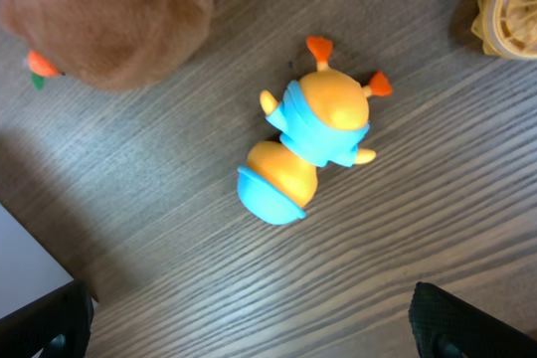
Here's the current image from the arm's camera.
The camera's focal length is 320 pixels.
If a marble started at the brown plush toy at 115,43 and rolled straight toward the right edge of the photo, would it cross the photo's centre line?
Options: yes | no
Answer:
yes
Would a line sliding down from the top of the photo reach the brown plush toy at 115,43 before the yellow toy at 319,117?
Options: no | yes
Answer:
yes
Where, left or right, would the brown plush toy at 115,43 be in a top-bottom flipped copy of the picture?
Options: right | left
Answer:
left
